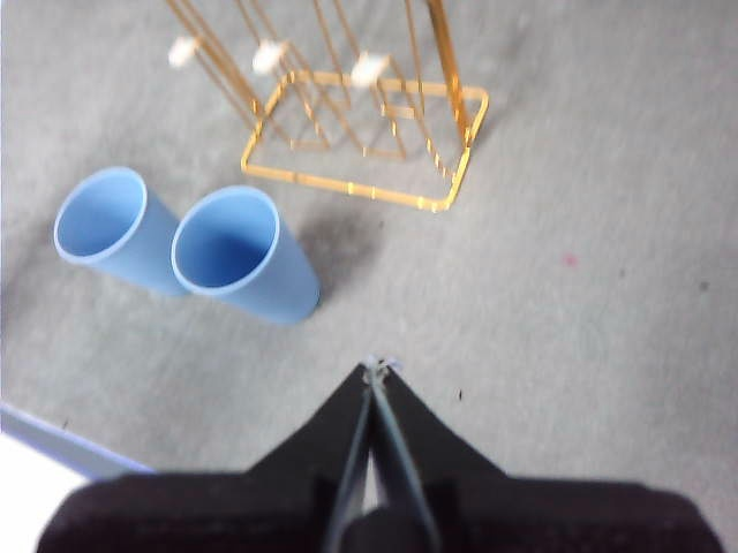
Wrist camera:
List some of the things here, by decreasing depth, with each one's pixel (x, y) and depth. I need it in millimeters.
- blue plastic cup: [111, 222], 459 mm
- blue plastic cup: [234, 247], 422 mm

